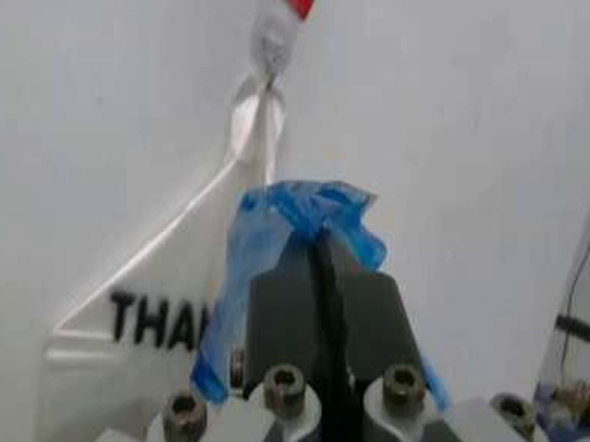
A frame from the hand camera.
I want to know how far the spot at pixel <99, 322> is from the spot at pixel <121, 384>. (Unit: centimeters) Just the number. 4.5
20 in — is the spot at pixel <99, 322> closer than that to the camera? yes
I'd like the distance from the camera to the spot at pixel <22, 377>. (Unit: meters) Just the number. 0.386
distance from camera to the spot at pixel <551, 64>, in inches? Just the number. 25.0
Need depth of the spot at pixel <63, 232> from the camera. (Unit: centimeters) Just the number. 39.0
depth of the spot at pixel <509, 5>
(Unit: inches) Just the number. 23.2
